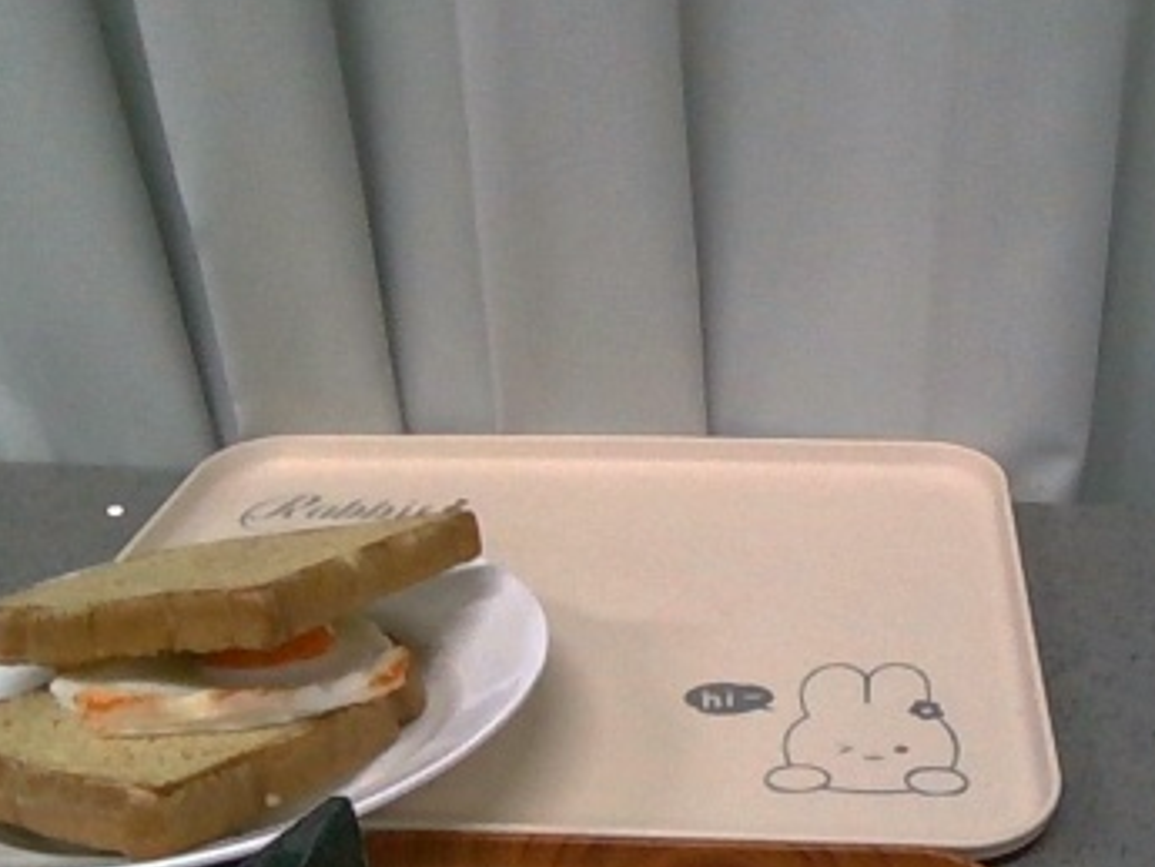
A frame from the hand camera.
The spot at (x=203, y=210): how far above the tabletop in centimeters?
13.6
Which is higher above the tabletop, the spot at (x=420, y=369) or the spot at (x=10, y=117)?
spot at (x=10, y=117)
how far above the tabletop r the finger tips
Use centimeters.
23.8
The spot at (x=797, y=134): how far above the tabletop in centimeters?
16.3
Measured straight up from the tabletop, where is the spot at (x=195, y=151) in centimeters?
16.1
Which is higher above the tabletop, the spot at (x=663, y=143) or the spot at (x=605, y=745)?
spot at (x=663, y=143)
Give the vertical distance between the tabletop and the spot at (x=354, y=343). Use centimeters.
6.8
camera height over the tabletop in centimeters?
30.9
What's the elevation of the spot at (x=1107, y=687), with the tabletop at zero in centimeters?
0.0
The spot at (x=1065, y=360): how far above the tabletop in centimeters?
6.5
